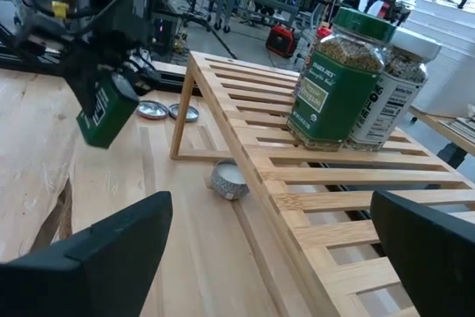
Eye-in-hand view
**Question:** What move do the gripper fingers need, in their own frame, to reach the jar at (346, 67), in inches? Round it. Count right and down and forward as positive.
**Answer:** [2, -2, 5]

